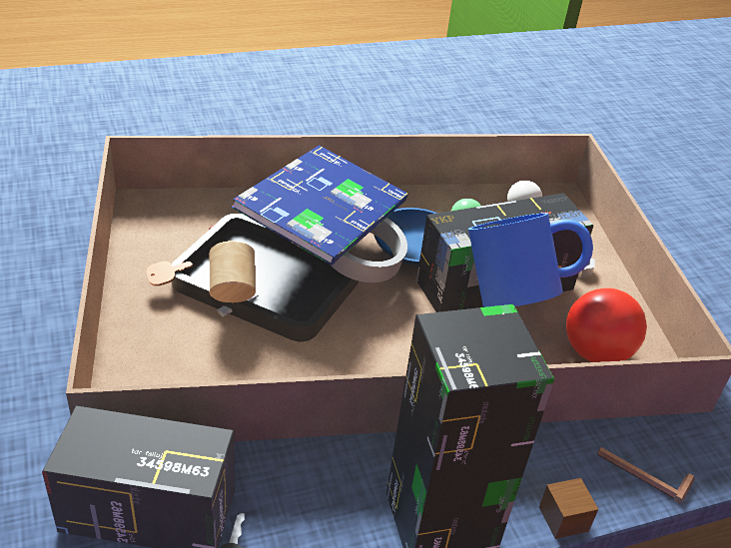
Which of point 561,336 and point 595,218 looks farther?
point 595,218

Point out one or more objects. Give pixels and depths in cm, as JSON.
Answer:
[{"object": "box", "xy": [464, 432], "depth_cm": 58.2}, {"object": "hex key", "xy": [649, 478], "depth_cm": 76.7}, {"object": "cylinder", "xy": [232, 272], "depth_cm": 83.8}]

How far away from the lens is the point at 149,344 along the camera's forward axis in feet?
2.777

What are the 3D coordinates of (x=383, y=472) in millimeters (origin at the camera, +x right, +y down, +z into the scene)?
(16, 175, 756)

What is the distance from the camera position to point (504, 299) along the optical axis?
0.831 meters

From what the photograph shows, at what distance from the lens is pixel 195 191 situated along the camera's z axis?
1052 mm

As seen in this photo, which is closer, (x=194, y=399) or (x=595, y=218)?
(x=194, y=399)

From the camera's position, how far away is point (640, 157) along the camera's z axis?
120.9cm

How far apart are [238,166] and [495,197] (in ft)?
1.076

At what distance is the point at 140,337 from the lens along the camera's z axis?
853 millimetres

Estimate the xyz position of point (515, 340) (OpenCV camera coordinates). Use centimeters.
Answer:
(10.4, 4.6, 59.0)

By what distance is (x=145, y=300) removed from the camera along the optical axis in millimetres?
894

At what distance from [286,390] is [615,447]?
314 millimetres

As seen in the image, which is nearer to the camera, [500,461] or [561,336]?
[500,461]

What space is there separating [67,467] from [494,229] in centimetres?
43.5

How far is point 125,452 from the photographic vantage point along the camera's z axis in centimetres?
65.2

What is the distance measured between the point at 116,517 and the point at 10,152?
1.990 ft

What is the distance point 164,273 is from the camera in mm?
895
